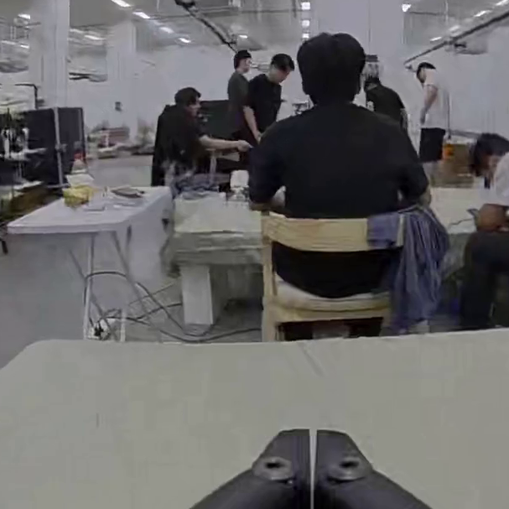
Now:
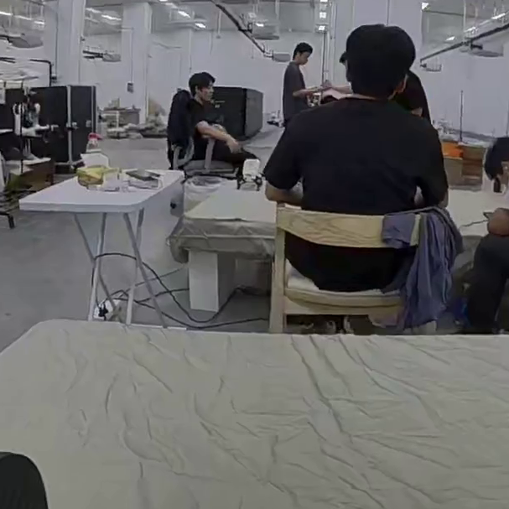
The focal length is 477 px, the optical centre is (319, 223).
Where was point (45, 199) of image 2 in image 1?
[32, 222]
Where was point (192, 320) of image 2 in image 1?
[186, 334]
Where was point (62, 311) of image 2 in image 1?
[55, 332]
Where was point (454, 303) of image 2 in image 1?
[445, 301]
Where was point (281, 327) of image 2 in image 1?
[272, 336]
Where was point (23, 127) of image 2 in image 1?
[12, 151]
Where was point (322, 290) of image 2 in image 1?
[311, 296]
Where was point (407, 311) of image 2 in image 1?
[397, 312]
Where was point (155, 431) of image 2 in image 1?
[146, 444]
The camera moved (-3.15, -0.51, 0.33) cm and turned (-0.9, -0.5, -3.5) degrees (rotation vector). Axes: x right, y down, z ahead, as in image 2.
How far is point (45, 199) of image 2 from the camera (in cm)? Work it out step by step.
Same point in image 1: (32, 222)
Lens distortion: too large to triangulate
Estimated depth ~ 139.3 cm
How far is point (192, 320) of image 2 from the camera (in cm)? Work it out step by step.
Same point in image 1: (186, 334)
Lens distortion: too large to triangulate
Estimated depth ~ 220.1 cm
